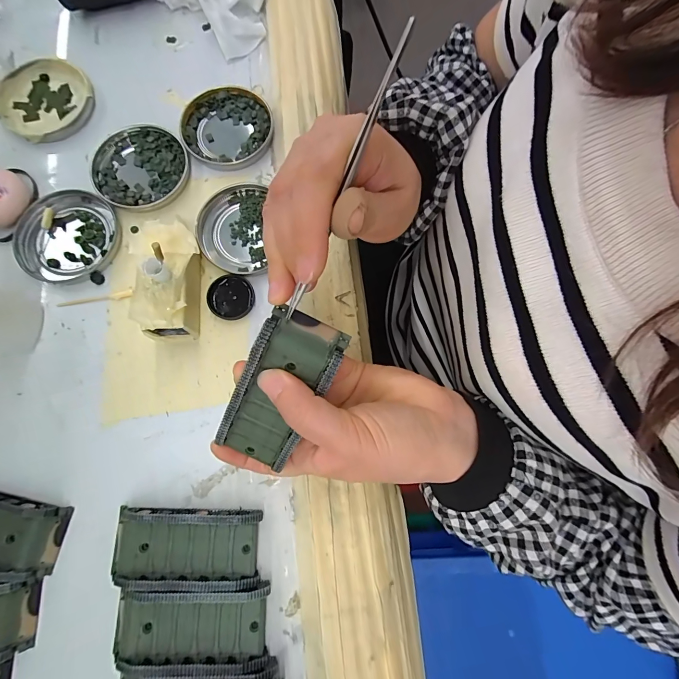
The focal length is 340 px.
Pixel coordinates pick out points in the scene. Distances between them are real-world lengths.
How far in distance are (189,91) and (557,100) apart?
315 mm

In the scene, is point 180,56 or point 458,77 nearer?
point 458,77

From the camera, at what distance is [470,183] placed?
21.0cm

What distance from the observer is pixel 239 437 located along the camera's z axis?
0.202 m

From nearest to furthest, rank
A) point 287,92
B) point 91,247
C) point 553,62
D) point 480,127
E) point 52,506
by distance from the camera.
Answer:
point 553,62, point 480,127, point 52,506, point 91,247, point 287,92

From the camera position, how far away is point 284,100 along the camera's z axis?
1.003ft

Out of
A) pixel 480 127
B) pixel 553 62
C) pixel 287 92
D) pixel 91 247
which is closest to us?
pixel 553 62

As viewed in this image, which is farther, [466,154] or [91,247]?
[91,247]

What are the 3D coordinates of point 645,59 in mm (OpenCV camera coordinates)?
(117, -107, 135)

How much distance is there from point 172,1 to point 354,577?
519 millimetres

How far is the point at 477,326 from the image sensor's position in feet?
0.686

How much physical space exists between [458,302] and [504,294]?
1.70 inches

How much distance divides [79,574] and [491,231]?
13.41 inches

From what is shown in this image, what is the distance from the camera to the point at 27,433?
24.2cm

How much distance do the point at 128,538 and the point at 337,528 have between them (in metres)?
0.138

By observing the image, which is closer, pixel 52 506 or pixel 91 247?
pixel 52 506

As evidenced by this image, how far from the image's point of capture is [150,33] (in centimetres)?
31.4

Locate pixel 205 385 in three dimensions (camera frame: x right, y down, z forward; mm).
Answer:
(-102, 35, 257)

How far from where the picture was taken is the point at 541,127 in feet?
0.573

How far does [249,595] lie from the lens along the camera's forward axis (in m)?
0.217

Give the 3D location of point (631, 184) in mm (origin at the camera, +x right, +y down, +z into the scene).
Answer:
(122, -65, 148)

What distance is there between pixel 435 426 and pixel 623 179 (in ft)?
0.450

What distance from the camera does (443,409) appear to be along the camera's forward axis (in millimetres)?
190
